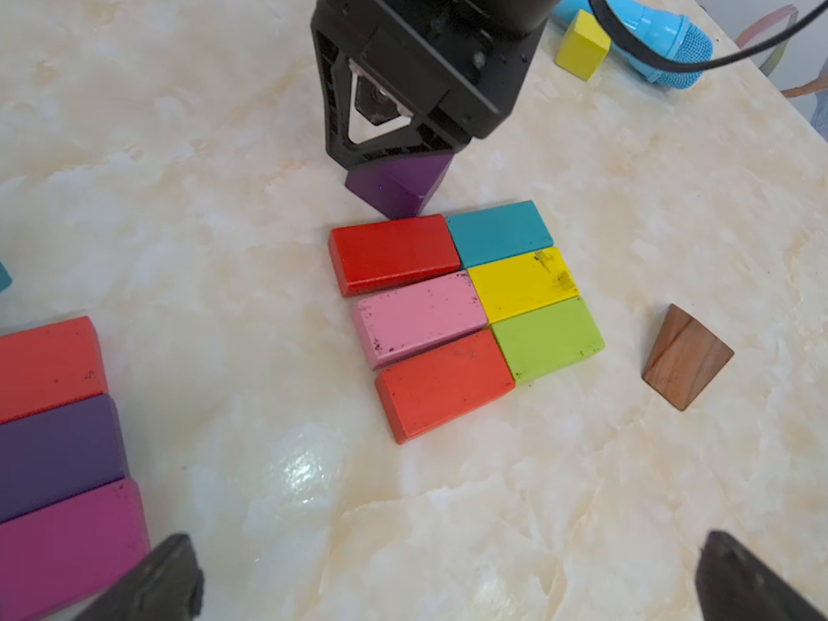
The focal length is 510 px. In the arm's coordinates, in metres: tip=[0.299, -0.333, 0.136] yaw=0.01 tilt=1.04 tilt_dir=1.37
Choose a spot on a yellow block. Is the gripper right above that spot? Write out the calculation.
Yellow block: at (522, 284)
Going straight down, the gripper lands at: (341, 582)
Offset right in the picture ~ 0.078 m
Offset up in the picture ~ 0.128 m
Picture right, in the arm's axes = (cos(yaw), sin(yaw)) = (cos(0.01), sin(0.01)) = (1.000, 0.010)
Picture up, in the arm's axes = (-sin(yaw), cos(yaw)) = (-0.010, 1.000)
Move = offset right * picture right + offset up * picture up = 0.078 * (1.000, 0.010) + 0.128 * (-0.010, 1.000) = (0.077, 0.129) m
Goal = tip + move = (0.299, -0.333) + (0.077, 0.129) = (0.376, -0.204) m
Distance to move = sqrt(0.077**2 + 0.129**2) = 0.150 m
Lined up (within 0.02 m)? 0.150 >= 0.02, so no
